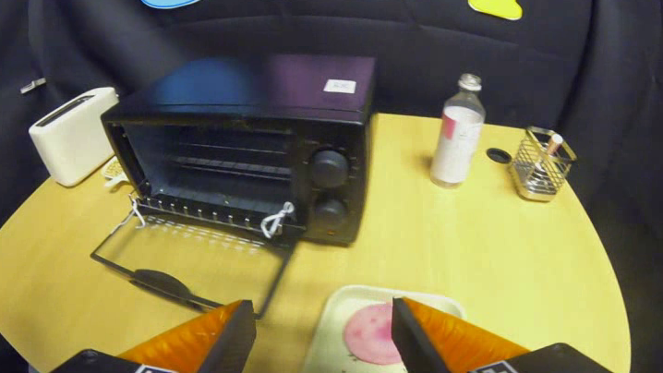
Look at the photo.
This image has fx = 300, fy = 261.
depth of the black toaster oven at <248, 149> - 44 centimeters.
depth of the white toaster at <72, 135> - 41 centimeters.
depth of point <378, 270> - 35 centimeters.
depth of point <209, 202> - 37 centimeters.
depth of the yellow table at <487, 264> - 34 centimeters.
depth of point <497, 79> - 68 centimeters.
